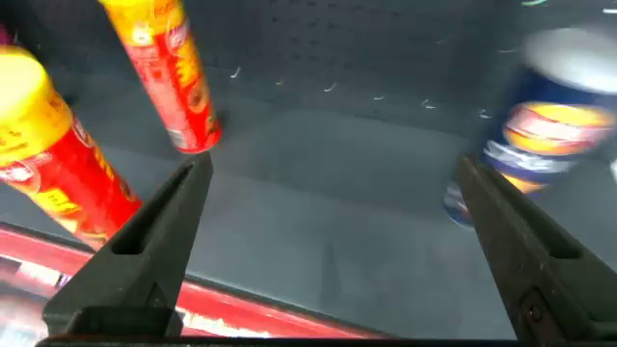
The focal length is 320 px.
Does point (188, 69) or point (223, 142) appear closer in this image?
point (188, 69)

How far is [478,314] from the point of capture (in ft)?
1.012

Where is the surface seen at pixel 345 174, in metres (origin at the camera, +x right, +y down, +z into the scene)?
(0.048, 0.000, 0.409)

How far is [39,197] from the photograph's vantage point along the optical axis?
0.246 m

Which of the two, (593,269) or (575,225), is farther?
(575,225)

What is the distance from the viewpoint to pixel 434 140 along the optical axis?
1.473ft

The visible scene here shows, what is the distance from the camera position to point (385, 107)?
17.83 inches

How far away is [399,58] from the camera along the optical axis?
0.390 metres

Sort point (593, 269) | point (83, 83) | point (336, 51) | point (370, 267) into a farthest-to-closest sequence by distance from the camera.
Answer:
point (83, 83)
point (336, 51)
point (370, 267)
point (593, 269)

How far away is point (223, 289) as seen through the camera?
12.63 inches

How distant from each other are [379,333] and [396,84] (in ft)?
0.987

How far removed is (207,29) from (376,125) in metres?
0.273

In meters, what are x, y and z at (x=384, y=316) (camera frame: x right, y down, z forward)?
(0.073, 0.138, 0.306)

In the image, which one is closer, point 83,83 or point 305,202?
point 305,202

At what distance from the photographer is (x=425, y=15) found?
1.129 feet

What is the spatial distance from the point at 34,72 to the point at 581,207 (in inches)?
21.94

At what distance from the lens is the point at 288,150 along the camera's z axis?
1.424 ft

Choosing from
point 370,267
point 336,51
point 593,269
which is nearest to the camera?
point 593,269

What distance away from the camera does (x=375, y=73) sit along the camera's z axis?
1.367 feet

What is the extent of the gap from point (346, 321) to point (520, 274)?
24.7cm

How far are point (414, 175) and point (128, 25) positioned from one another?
35.3 cm

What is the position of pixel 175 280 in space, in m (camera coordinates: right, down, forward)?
(-0.040, 0.032, 0.094)

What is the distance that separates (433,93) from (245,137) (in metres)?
0.263
